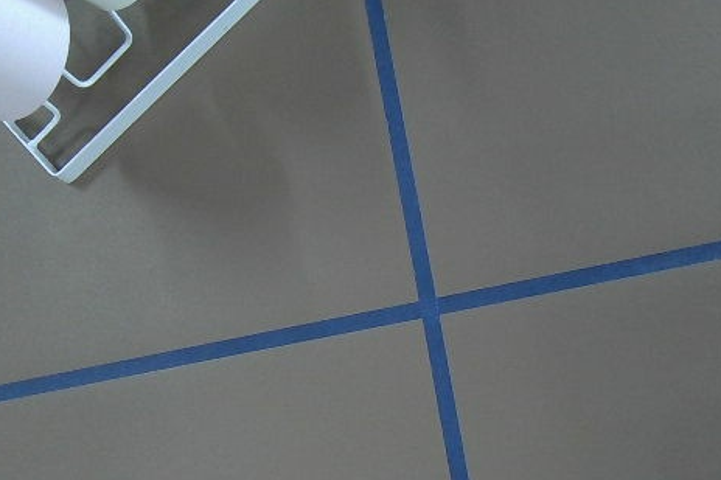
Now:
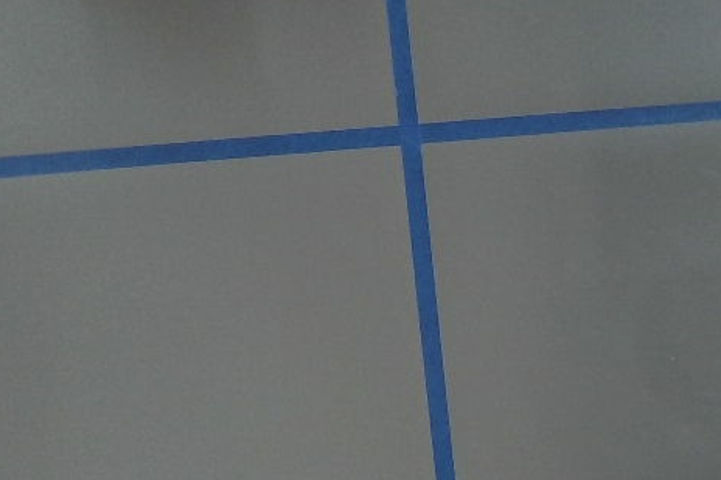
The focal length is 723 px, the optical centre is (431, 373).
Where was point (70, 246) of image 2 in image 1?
[159, 431]
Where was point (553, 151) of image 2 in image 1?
[560, 307]
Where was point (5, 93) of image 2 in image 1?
[104, 313]
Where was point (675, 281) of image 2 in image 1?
[692, 417]
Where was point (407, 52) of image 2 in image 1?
[421, 237]
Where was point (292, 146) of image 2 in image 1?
[330, 330]
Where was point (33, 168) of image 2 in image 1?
[128, 370]
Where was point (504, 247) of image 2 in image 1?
[522, 399]
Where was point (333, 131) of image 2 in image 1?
[363, 313]
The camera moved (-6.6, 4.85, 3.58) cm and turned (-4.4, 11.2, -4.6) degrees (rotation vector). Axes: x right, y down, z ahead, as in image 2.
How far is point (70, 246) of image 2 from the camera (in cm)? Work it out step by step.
Match in image 1: (159, 431)
Lens distortion: small
Without the rotation = (159, 431) rotated by (4.4, -11.2, 4.6) degrees = (-19, 348)
Parallax in y = 348 - 246 = 102 px
Pixels from centre = 348 - 373 = -25 px
Depth = (focal length * move down - pixels from centre * move ahead) / parallax = (723 * 4.85 - (-25) * 3.58) / 102 = (3506.55 - (-89.5)) / 102 = 3596.05 / 102 = 35.3 cm
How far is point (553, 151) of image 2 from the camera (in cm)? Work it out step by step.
Match in image 1: (560, 307)
Lens distortion: small
Without the rotation = (560, 307) rotated by (4.4, -11.2, 4.6) degrees = (425, 257)
Parallax in x = 425 - 553 = -128 px
Pixels from centre = 425 - 431 = -6 px
Depth = (focal length * move right - pixels from centre * move ahead) / parallax = (723 * (-6.6) - (-6) * 3.58) / (-128) = (-4771.8 - (-21.48)) / (-128) = -4750.32 / (-128) = 37.1 cm
